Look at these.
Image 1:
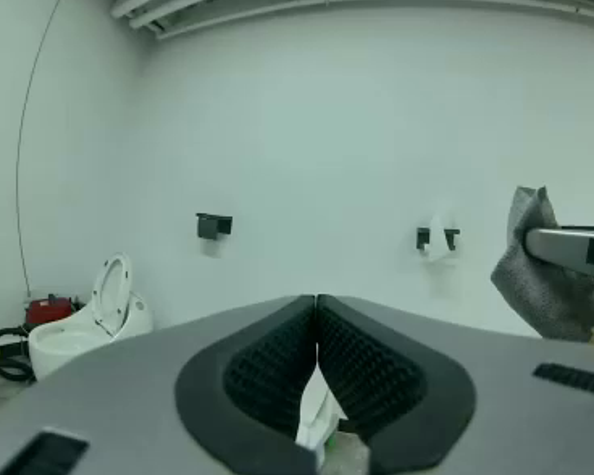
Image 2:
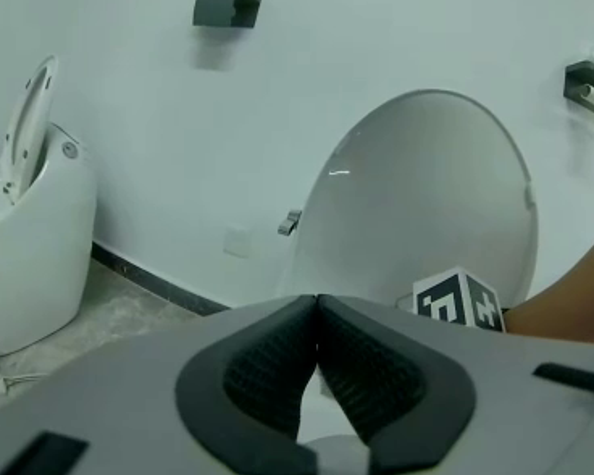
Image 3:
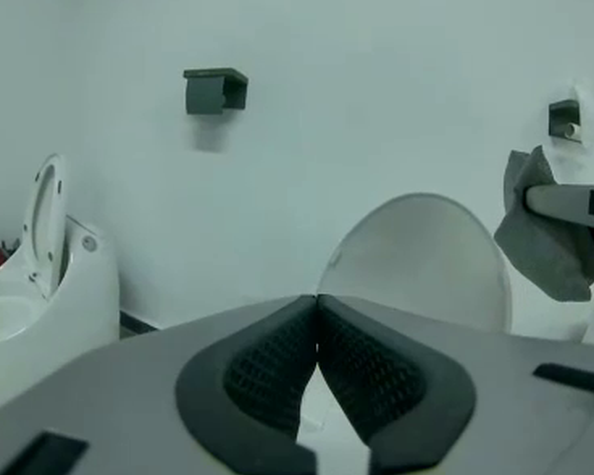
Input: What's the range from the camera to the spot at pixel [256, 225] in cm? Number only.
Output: 83
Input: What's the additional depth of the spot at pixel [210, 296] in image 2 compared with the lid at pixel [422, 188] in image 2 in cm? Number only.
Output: 64
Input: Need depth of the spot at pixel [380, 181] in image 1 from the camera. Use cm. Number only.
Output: 122
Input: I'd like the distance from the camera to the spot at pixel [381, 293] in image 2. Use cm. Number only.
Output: 36
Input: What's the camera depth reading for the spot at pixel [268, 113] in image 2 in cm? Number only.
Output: 66
